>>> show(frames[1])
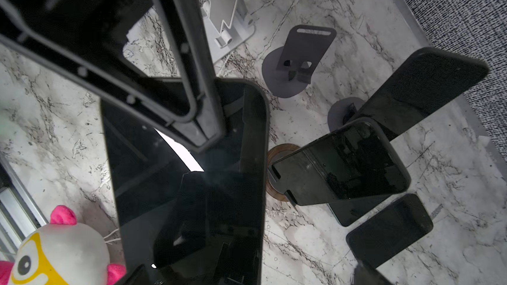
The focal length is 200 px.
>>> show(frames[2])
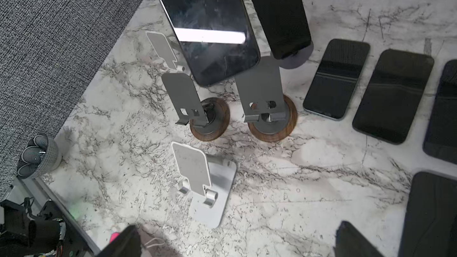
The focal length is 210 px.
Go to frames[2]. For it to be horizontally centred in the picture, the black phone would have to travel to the left.
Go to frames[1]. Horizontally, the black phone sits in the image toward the right.
